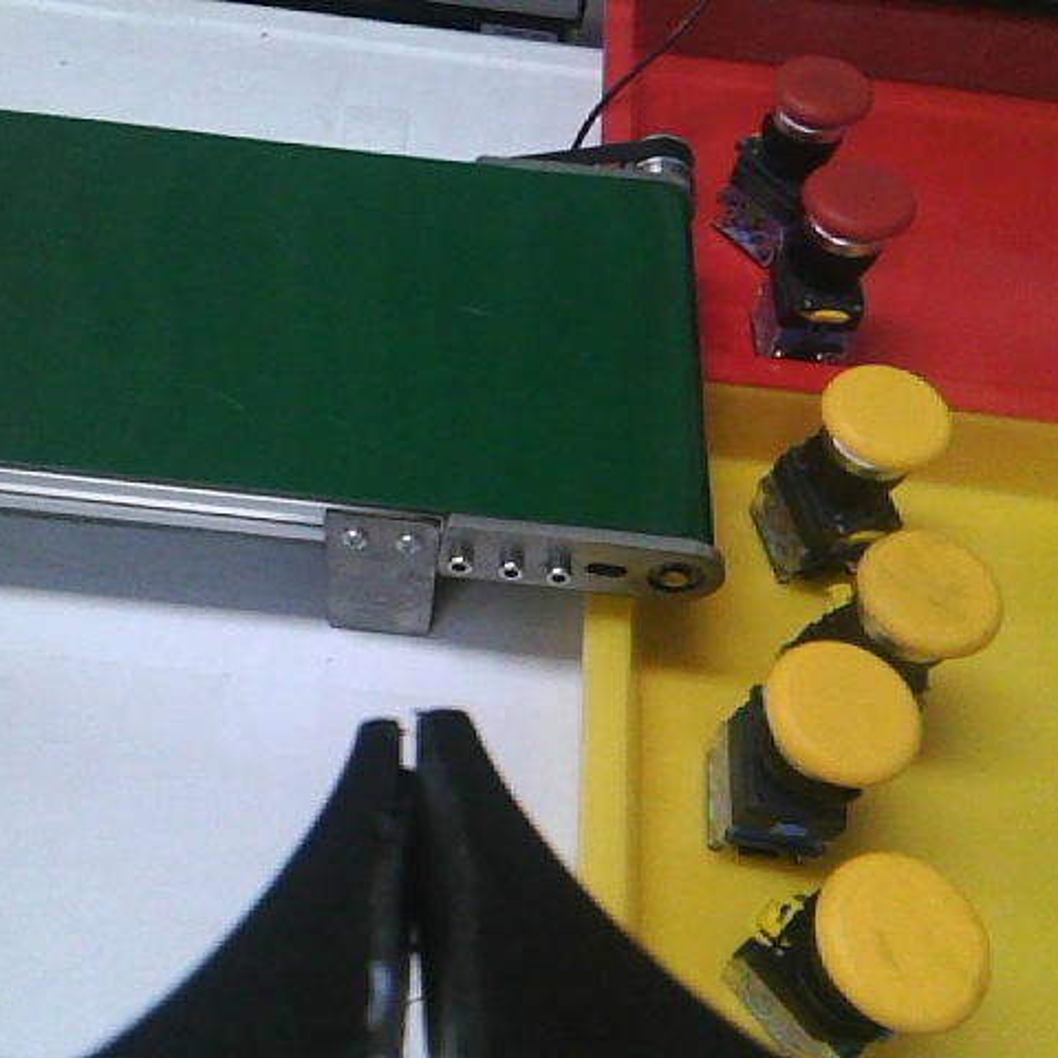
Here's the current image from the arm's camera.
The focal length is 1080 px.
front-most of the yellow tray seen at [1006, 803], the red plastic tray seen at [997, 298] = the yellow tray
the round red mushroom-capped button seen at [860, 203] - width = 4 cm
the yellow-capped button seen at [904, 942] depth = 24 cm
